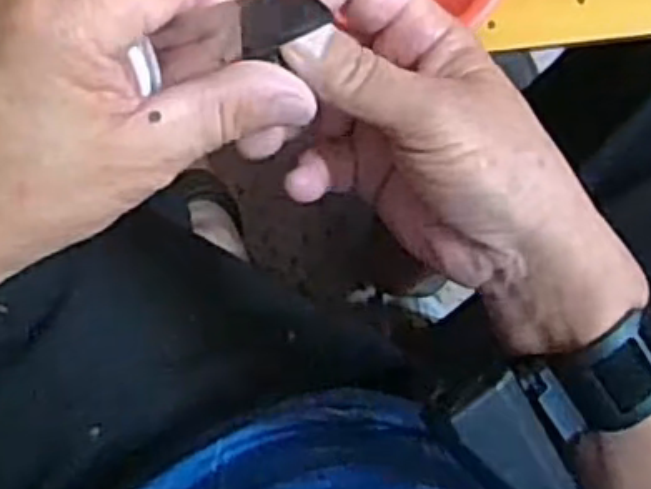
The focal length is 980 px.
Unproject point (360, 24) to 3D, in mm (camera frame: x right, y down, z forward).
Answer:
(13, -80, 353)

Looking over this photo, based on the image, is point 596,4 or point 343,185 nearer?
point 343,185

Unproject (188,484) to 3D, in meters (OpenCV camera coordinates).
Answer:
(-0.057, 0.103, 0.435)

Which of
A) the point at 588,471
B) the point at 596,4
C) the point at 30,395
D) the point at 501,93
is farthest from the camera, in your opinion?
the point at 30,395

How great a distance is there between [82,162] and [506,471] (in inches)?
7.25

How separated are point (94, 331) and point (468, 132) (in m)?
0.256

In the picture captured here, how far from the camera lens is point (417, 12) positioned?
1.144 feet

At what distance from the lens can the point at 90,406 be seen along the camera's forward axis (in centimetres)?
49.9

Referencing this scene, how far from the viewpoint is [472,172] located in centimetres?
32.5

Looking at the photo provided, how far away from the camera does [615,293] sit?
347 millimetres

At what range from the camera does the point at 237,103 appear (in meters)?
0.312

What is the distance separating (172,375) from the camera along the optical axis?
0.518 m

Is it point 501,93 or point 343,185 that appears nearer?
point 501,93

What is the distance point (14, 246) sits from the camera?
0.296 m

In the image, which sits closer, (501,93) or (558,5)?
(501,93)

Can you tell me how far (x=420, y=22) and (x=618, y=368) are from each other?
0.475 ft

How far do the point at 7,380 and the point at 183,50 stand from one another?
0.776 feet

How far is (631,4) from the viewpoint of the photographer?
44.6cm

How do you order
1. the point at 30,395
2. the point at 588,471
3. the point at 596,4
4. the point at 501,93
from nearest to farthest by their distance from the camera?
1. the point at 501,93
2. the point at 588,471
3. the point at 596,4
4. the point at 30,395

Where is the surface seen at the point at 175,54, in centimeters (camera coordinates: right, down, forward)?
(-4.7, -6.1, 31.7)

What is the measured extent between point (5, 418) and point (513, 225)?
279 millimetres

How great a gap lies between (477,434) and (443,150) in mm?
103

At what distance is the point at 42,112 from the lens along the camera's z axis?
0.281 m
